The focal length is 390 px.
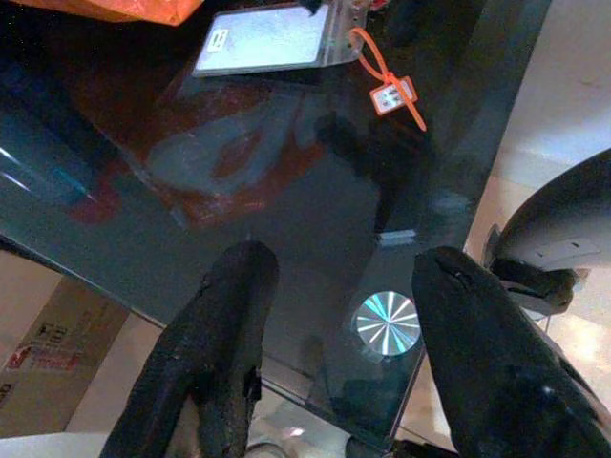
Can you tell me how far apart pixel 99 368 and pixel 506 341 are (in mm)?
1001

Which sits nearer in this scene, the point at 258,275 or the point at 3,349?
the point at 258,275

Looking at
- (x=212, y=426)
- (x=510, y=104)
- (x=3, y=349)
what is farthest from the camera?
(x=3, y=349)

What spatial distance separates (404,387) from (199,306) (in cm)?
13.2

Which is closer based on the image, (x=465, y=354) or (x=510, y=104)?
(x=465, y=354)

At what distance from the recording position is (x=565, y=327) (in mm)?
711

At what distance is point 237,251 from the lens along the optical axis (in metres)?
0.091

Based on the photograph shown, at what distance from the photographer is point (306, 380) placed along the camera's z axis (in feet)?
0.625

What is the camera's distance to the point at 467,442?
0.239 feet

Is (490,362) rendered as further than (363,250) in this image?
No

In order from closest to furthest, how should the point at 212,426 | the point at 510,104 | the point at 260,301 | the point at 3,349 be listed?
the point at 212,426 → the point at 260,301 → the point at 510,104 → the point at 3,349

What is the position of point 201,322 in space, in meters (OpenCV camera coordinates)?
(-0.019, 0.017, 0.068)

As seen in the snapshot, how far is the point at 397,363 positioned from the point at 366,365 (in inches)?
0.59

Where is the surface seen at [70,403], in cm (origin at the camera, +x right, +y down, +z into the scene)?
(-51.5, 37.8, 83.5)

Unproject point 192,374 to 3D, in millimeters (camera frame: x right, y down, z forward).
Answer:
(-18, 22, 60)

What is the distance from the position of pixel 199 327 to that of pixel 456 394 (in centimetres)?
5.2

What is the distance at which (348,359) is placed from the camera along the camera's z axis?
187mm

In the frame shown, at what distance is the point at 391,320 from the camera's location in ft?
0.604

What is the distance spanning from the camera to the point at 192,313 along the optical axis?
7.1 cm

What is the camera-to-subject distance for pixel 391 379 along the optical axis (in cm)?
17.6

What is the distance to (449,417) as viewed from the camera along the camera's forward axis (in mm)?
81

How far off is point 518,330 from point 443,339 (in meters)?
0.020

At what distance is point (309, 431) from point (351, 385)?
0.655 metres
